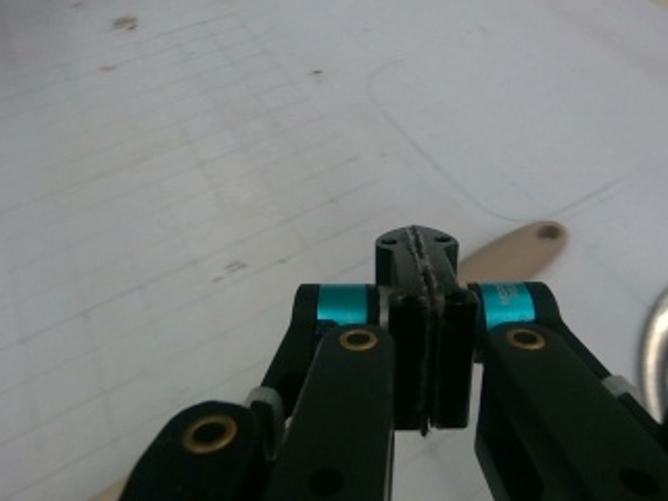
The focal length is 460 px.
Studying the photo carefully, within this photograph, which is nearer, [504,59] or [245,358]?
[245,358]

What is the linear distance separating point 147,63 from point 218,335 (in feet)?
0.683

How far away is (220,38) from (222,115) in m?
0.085

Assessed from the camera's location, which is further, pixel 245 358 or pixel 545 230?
pixel 545 230

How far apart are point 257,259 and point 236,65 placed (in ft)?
0.507

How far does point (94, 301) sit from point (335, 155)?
131 millimetres

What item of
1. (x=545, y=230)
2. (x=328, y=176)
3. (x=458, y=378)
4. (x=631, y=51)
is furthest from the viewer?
(x=631, y=51)

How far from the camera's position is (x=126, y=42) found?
32.0cm

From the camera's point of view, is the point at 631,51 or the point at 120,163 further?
the point at 631,51

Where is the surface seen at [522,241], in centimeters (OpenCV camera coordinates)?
(8.5, -0.4, 19.9)

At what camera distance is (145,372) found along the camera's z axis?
179 mm

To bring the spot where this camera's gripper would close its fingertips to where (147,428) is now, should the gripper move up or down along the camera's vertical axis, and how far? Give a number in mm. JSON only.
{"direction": "down", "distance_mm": 57}

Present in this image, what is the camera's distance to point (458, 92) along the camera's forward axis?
26.3 centimetres

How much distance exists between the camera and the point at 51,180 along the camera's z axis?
24.4 centimetres

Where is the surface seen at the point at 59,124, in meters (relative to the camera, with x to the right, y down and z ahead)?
(-0.158, -0.073, 0.271)

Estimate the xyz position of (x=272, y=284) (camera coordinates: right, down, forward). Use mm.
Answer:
(-26, 15, 196)

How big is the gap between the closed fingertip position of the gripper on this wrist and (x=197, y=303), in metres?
0.112

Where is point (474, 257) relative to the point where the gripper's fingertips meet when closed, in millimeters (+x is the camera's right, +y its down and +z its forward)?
(45, -3, 84)

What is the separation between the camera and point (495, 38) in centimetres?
29.5

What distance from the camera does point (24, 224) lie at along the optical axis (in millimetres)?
228

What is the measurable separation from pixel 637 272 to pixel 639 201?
0.141ft

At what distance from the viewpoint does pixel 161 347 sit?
0.184 meters

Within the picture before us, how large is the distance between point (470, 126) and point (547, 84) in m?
0.064

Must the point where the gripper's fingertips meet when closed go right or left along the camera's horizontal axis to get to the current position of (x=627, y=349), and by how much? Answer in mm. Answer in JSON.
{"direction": "right", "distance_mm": 97}

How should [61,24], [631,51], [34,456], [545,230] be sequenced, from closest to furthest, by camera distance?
[34,456] → [545,230] → [631,51] → [61,24]

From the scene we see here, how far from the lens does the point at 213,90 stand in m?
0.280

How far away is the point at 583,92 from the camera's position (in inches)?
10.10
